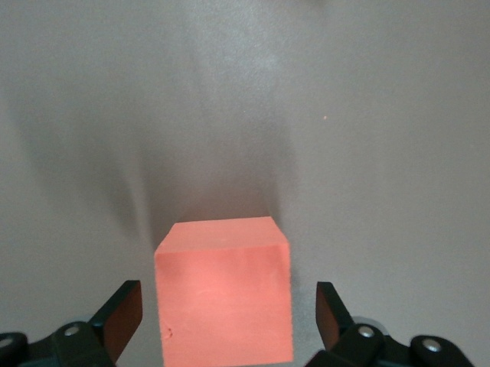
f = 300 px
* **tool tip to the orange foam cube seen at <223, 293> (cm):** 3.1
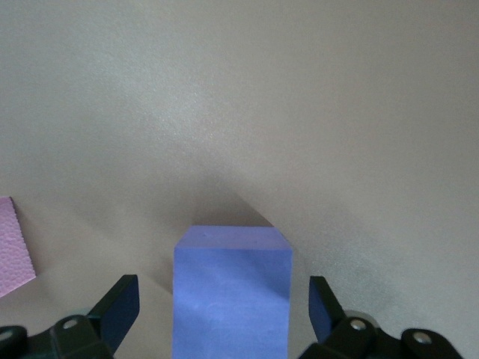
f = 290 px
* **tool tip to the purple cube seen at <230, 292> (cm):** 1.8
